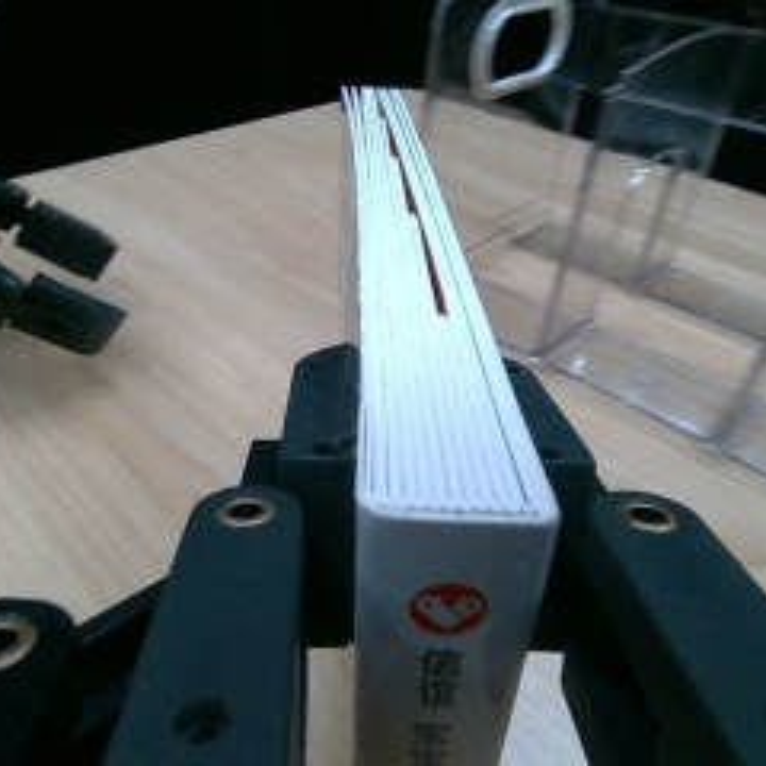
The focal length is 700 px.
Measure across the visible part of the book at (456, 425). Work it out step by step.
Physical size ≈ 1.9 cm
Edges: (358, 427), (524, 424)
Apparent size = √((524 − 358)² + (427 − 424)²) = 166 px
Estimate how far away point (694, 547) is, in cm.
6.9
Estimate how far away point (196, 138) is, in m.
0.53
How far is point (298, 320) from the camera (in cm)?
33.5
